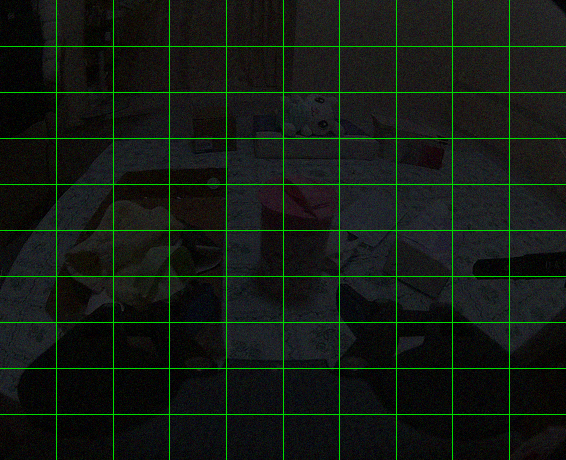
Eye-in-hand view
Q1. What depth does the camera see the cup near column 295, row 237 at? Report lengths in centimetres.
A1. Estimated at 28.2 cm.

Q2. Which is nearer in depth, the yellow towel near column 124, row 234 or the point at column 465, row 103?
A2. The yellow towel near column 124, row 234 is nearer the lens.

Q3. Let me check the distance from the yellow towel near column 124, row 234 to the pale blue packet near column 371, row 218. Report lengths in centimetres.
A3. Roughly 41.7 cm.

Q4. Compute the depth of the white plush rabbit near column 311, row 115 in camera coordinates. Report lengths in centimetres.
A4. It's roughly 67.2 cm from the lens.

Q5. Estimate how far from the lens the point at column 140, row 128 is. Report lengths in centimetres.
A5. I'd estimate 91.6 cm.

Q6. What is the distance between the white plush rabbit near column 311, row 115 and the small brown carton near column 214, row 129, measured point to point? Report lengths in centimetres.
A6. Close to 27.2 cm.

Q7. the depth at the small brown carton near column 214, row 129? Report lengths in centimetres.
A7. 69.1 cm or so.

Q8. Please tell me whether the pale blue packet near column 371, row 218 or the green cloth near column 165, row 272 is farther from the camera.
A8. Probably the pale blue packet.

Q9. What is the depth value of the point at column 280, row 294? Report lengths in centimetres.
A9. 33.6 cm.

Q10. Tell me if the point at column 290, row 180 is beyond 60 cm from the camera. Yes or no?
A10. No.

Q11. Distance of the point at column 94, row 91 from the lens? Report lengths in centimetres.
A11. It's 142.9 cm away.

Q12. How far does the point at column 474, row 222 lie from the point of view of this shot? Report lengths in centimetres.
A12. 50.3 cm.

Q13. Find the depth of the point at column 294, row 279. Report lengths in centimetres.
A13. I'd say 31.9 cm.

